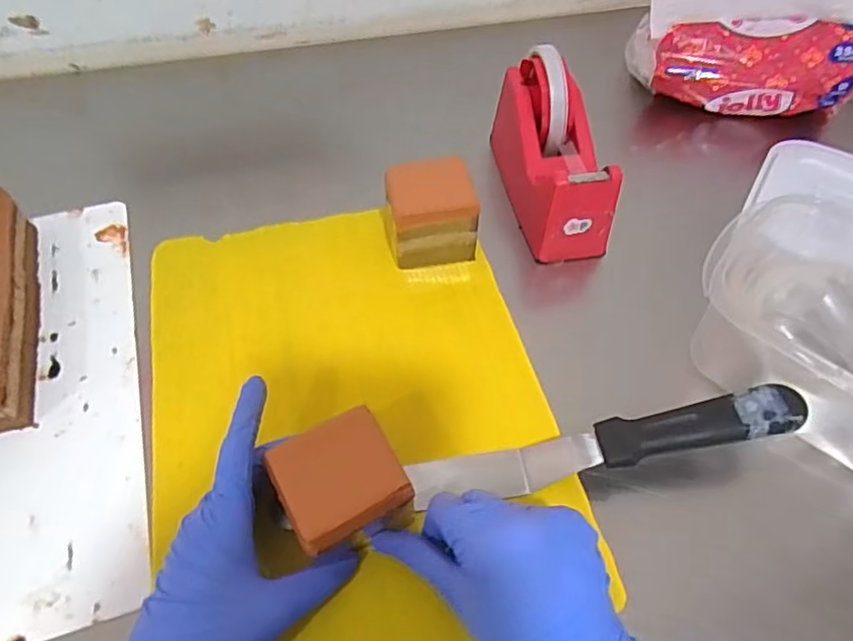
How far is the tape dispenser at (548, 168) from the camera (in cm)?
47.8
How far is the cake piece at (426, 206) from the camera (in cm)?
46.0
